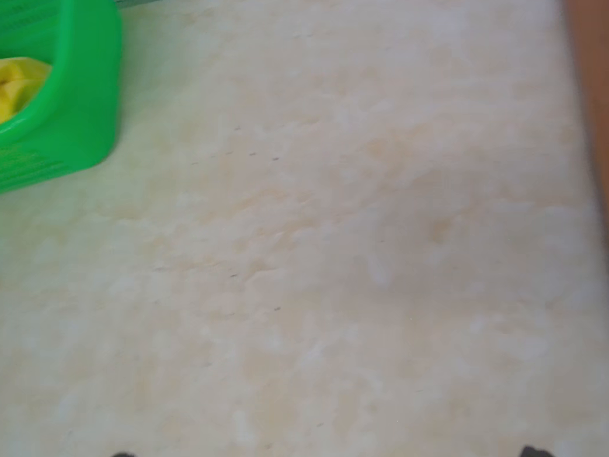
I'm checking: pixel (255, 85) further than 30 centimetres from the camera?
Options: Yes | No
Yes
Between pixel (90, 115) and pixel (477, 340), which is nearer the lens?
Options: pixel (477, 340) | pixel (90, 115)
pixel (477, 340)
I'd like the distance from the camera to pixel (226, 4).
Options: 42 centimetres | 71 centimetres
42 centimetres
